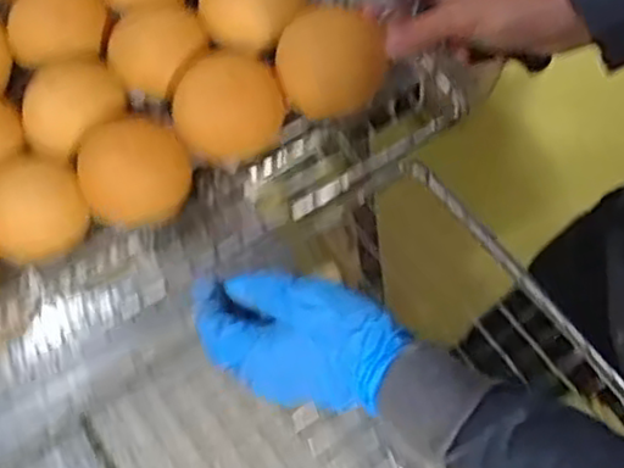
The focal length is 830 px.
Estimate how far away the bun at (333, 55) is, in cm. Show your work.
Opposite edges: (274, 62), (391, 63)
True span ≈ 8.4 cm
Apparent span = √((391 − 274)² + (63 − 62)²) = 117 px
Depth = focal length × true span ÷ apparent span = 830 × 8.4 ÷ 117 = 59.6 cm
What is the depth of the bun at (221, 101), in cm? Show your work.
Opposite edges: (226, 50), (226, 167)
True span ≈ 8.3 cm
Apparent span = 167 − 50 = 117 px
Depth = focal length × true span ÷ apparent span = 830 × 8.3 ÷ 117 = 58.9 cm
